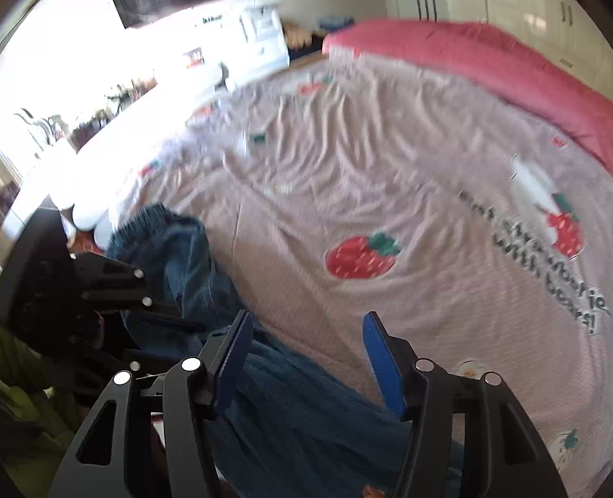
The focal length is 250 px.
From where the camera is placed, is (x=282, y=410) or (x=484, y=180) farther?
(x=484, y=180)

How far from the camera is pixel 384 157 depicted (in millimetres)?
314

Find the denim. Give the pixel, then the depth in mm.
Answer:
[310,424], 138 mm

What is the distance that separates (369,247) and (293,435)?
186mm

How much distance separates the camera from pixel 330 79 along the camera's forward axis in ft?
1.756

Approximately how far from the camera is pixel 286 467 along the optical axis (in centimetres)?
12.4

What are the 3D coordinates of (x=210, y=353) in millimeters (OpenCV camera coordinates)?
(-37, 41, 85)

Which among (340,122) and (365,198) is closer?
(365,198)

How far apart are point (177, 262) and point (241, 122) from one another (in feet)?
1.208

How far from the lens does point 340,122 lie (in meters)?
0.388

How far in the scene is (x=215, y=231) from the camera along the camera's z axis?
307 mm

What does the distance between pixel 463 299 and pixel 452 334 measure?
3.4cm

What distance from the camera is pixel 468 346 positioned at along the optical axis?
0.535 feet

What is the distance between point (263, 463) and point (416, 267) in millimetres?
216

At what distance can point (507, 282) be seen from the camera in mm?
180

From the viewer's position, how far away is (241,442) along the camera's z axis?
14.1cm

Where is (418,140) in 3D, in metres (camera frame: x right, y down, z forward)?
(0.169, -0.165, 0.321)

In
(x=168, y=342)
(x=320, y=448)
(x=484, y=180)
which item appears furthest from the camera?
(x=484, y=180)
